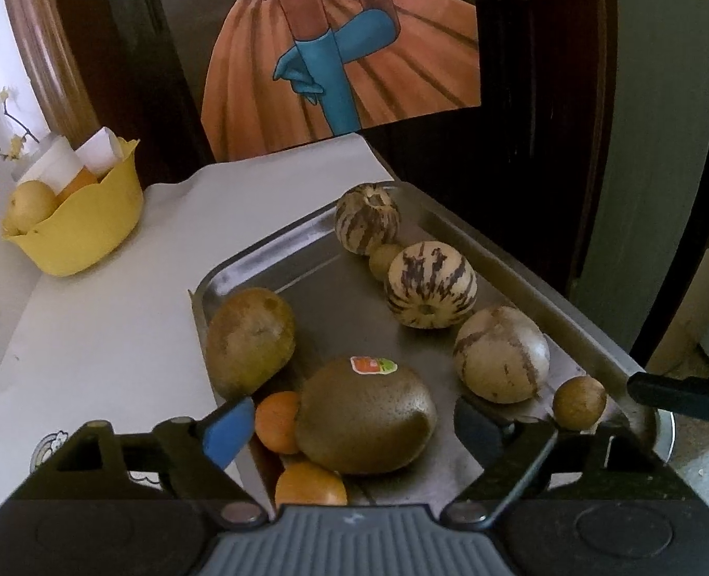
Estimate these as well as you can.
Camera-to-stickered brown kiwi near [366, 415] range? Answer in cm.
About 15.5 cm

How far is the steel tray near [268, 264] from me, looking through this camera? Answer in cm.
About 31.4 cm

the point at [213, 310] vs the point at [306, 54], which is further away
The point at [306, 54]

Which has more distance from the camera: the point at [326, 408] or the yellow basket near [86, 228]?
The yellow basket near [86, 228]

What's the camera depth reading for the point at [338, 297]? Answer in cm.
About 27.1 cm

From the viewpoint of this shot, is the point at [258, 268] under 20 cm away? Yes or no?
No

What distance is there between the stickered brown kiwi near [366, 415] and the yellow basket near [86, 228]? Answer in cm.
About 36.7 cm

